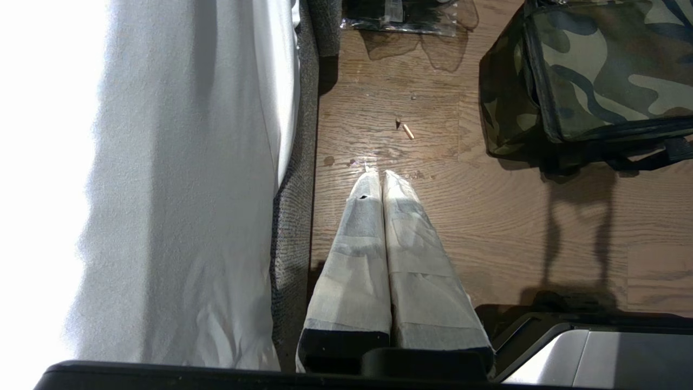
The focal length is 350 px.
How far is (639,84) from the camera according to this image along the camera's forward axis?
0.486 m

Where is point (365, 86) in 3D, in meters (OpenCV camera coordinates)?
(0.036, -0.217, 0.671)

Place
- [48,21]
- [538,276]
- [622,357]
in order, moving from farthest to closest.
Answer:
[538,276] → [622,357] → [48,21]

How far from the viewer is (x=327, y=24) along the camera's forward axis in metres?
0.452

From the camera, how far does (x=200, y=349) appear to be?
155mm

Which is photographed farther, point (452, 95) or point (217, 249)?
point (452, 95)

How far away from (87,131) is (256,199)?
0.141 metres

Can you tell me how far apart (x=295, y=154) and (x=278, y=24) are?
14.4 cm

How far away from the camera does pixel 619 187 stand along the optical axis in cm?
64.4

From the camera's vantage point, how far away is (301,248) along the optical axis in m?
0.431

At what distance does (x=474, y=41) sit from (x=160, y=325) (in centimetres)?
72.7

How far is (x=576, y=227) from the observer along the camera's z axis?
0.640m

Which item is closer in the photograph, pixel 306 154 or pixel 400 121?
pixel 306 154

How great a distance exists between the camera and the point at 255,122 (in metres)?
0.225

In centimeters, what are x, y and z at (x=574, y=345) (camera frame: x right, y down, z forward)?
(25.0, 16.0, 38.2)

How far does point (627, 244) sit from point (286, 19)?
2.333 ft

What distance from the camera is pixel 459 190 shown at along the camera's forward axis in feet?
2.132
